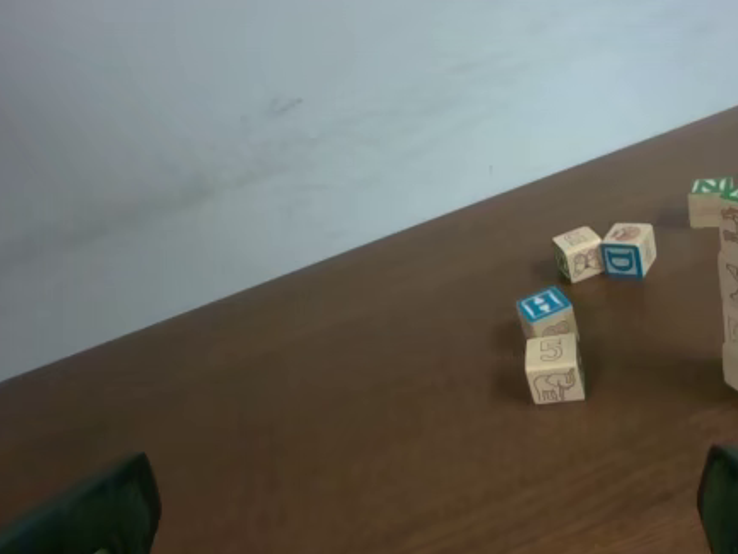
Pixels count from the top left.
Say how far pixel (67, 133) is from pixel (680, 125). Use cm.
64.5 cm
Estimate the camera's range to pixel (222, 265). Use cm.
63.6 cm
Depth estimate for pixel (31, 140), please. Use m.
0.564 m
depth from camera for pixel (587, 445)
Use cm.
29.1 cm
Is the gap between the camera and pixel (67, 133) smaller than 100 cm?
yes
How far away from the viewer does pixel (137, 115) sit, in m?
0.559 m
